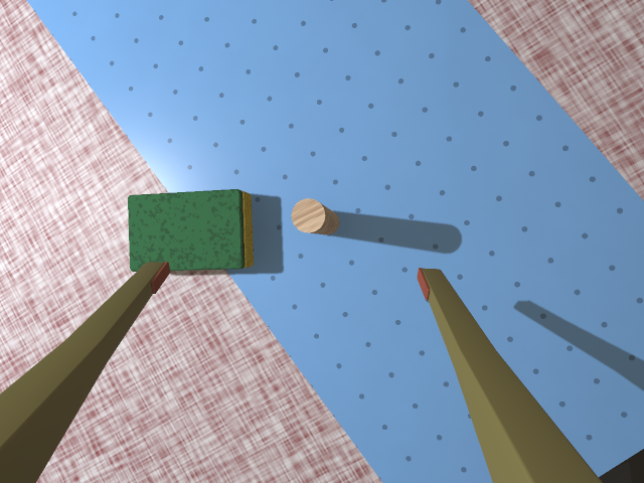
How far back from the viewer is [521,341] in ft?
0.870

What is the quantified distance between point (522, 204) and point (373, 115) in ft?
0.400

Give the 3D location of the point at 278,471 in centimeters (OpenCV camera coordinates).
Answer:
(-3.3, 17.4, 29.1)

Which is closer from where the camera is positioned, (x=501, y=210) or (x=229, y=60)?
(x=501, y=210)

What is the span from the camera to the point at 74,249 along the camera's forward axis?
0.315 metres

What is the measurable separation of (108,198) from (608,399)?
1.297ft

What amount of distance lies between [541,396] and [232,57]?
33.3 cm

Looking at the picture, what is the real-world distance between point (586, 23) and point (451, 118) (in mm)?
106

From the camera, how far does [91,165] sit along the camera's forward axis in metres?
0.313

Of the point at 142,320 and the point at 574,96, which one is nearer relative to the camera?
the point at 574,96

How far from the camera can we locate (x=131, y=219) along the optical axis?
27.9cm

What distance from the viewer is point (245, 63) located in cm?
29.4

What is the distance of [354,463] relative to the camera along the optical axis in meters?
0.282

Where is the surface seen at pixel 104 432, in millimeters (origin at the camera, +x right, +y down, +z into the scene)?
(-177, 155, 311)

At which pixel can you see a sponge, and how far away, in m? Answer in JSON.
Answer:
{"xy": [191, 229], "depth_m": 0.272}

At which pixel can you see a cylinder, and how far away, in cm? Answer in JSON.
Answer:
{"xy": [314, 217], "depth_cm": 20.7}

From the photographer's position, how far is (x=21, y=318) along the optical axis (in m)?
0.322

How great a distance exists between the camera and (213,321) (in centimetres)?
29.8
